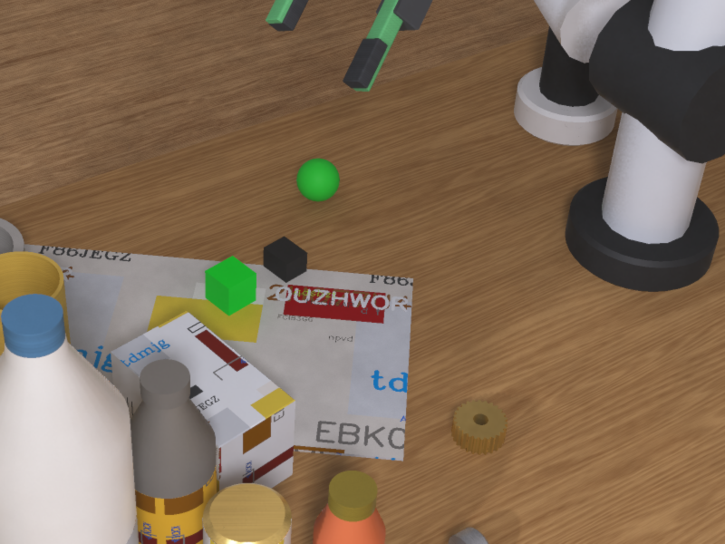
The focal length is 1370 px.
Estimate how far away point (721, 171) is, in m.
1.349
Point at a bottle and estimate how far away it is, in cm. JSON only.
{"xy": [171, 457], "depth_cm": 83.4}
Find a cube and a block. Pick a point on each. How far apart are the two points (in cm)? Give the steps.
Cube: pixel (230, 286), depth ≈ 112.6 cm
Block: pixel (285, 259), depth ≈ 117.0 cm
Difference in the image plane ≈ 4.7 cm
Depth difference = 117.0 - 112.6 = 4.4 cm
Straight-line distance = √(difference in the image plane² + depth difference²) = √(4.7² + 4.4²) = 6.4 cm
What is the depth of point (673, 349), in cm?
114.9
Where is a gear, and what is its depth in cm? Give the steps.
Pixel: (479, 427)
Edge pixels: (452, 423), (506, 431)
Apparent span = √((506 - 452)² + (431 - 423)²) = 55 px
True span ≈ 4.1 cm
Depth = focal length · true span / apparent span = 1370 · 4.1 / 55 = 102.1 cm
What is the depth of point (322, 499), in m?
1.003
